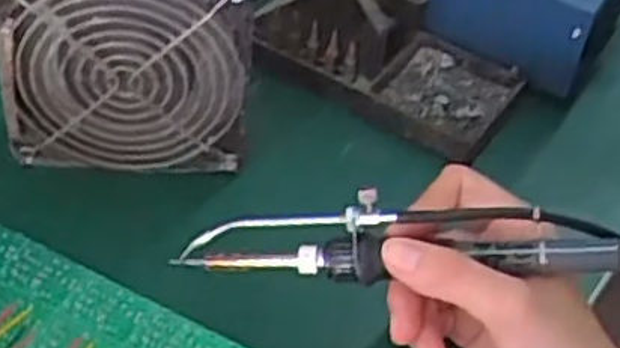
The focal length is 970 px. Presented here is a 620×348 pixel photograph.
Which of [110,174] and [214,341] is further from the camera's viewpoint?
[110,174]

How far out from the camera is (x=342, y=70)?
0.552 m

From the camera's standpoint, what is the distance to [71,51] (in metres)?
0.457

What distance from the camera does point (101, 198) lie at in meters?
0.523

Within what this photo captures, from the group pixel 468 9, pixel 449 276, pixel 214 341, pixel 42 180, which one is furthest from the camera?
pixel 468 9

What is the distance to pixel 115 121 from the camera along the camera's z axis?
488mm

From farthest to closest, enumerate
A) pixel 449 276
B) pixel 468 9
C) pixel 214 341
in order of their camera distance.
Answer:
1. pixel 468 9
2. pixel 214 341
3. pixel 449 276

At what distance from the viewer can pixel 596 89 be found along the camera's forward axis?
1.966 ft

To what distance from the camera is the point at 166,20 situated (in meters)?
0.447

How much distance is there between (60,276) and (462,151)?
0.744 ft

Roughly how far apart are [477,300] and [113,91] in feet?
0.676

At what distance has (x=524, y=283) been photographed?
0.385 meters

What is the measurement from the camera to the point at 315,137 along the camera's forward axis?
55.2cm

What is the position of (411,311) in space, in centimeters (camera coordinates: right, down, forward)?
(4.2, 5.7, 40.4)

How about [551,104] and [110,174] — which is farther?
[551,104]

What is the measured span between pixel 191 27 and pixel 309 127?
0.411 ft

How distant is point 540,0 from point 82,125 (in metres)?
0.261

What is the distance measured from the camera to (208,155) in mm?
507

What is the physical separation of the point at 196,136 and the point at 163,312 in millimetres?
104

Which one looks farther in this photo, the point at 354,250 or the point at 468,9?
the point at 468,9

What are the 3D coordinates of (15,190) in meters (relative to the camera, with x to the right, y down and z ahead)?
(-0.156, 0.009, 0.516)

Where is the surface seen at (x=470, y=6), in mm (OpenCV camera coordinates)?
(94, -98, 569)

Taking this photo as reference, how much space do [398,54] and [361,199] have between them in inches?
8.21
